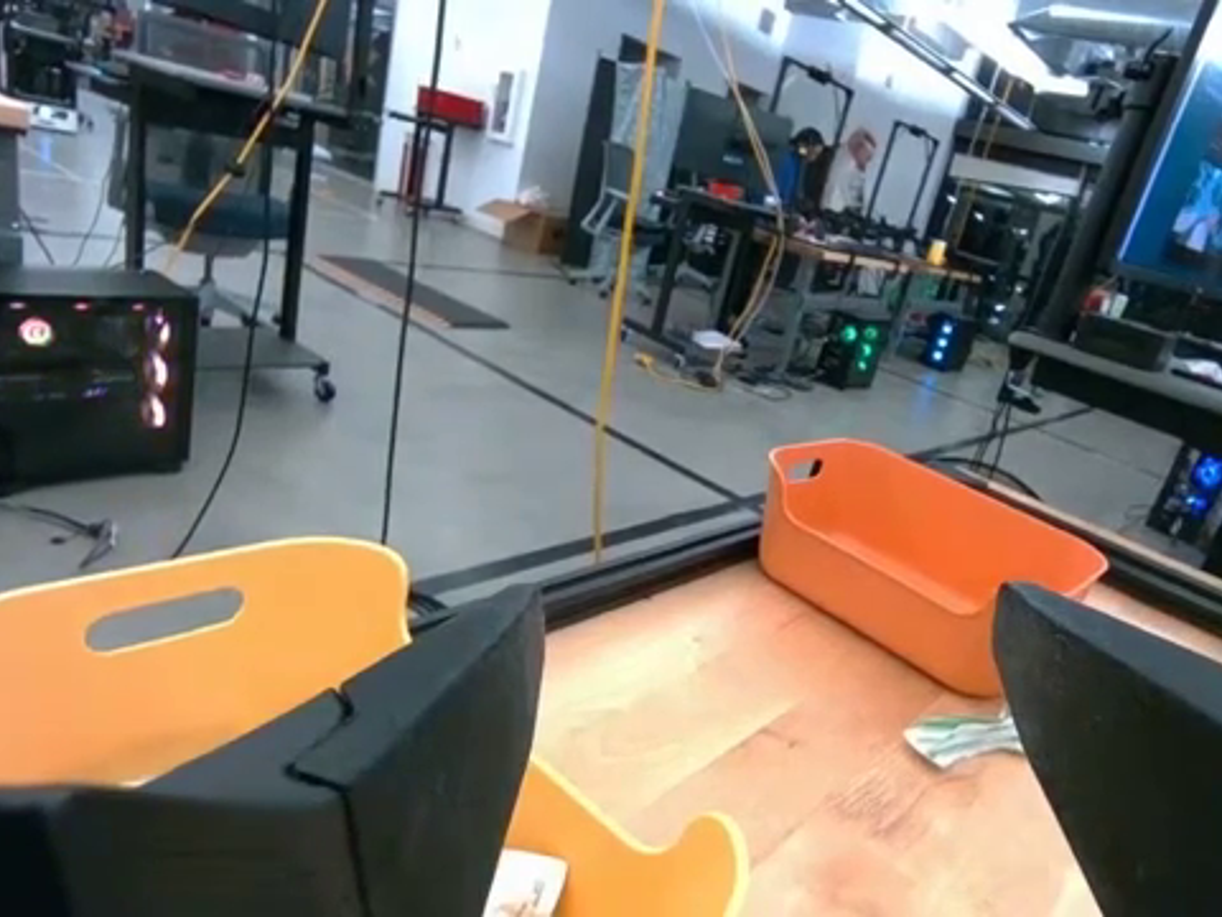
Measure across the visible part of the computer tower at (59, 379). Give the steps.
True size: about 46.9 cm
Edges: (59, 268), (59, 480)
Apparent size = 480 - 268 = 212 px
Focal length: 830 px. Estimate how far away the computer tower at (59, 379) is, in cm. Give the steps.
Depth = focal length * true size / apparent size = 830 * 46.9 / 212 = 183.6 cm
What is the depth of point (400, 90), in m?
4.473
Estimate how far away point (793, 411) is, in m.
3.840
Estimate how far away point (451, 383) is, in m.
3.100
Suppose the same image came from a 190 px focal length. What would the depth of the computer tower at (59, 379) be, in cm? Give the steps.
Depth = focal length * true size / apparent size = 190 * 46.9 / 212 = 42.0 cm
